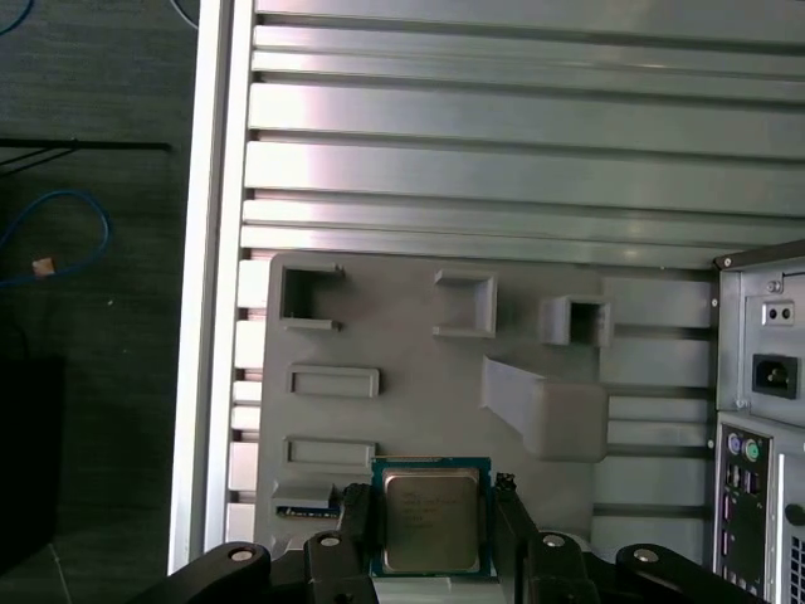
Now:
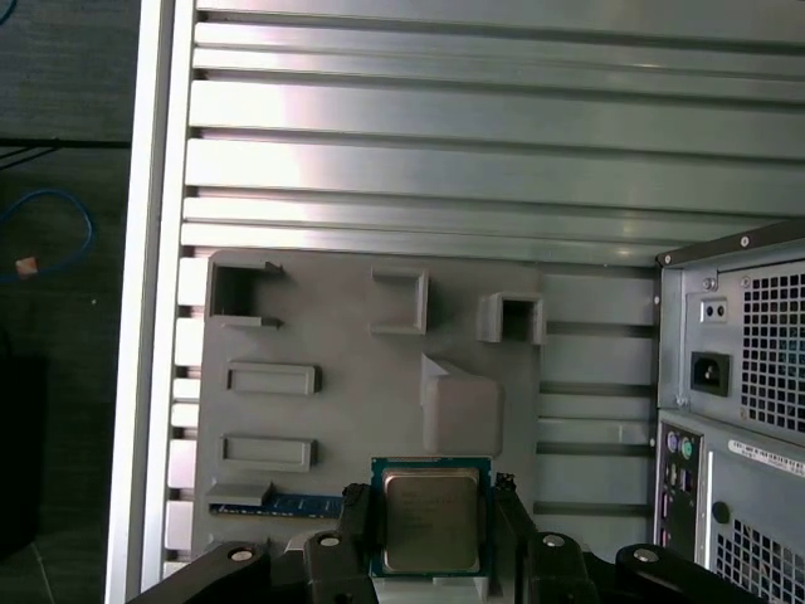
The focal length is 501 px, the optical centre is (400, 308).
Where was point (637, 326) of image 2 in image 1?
[692, 328]
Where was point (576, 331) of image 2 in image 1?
[634, 333]
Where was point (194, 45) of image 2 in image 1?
[253, 48]
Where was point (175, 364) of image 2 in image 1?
[235, 366]
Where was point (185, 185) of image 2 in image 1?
[244, 187]
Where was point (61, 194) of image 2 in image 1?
[77, 195]
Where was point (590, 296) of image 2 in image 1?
[648, 298]
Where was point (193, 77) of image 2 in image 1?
[251, 79]
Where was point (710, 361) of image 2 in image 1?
[774, 364]
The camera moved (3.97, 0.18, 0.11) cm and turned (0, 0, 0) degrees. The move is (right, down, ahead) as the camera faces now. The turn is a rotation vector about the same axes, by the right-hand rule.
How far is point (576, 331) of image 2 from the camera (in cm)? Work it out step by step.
Match in image 1: (634, 333)
Lens distortion: small
Without the rotation = (634, 333) rotated by (0, 0, 0) degrees = (634, 333)
Shift in x = 634 - 576 = 58 px
Pixels from centre = 634 - 400 = 234 px
Depth = (focal length × move right - pixels from centre × move ahead) / shift = (501 × 3.97 - 234 × 0.11) / 58 = (1988.97 - 25.74) / 58 = 1963.23 / 58 = 33.8 cm
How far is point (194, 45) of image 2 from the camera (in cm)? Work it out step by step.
Match in image 1: (253, 48)
Lens distortion: small
Without the rotation = (253, 48) rotated by (0, 0, 0) degrees = (253, 48)
Shift in x = 253 - 194 = 59 px
Pixels from centre = 253 - 400 = -147 px
Depth = (focal length × move right - pixels from centre × move ahead) / shift = (501 × 3.97 - (-147) × 0.11) / 59 = (1988.97 - (-16.17)) / 59 = 2005.14 / 59 = 34.0 cm
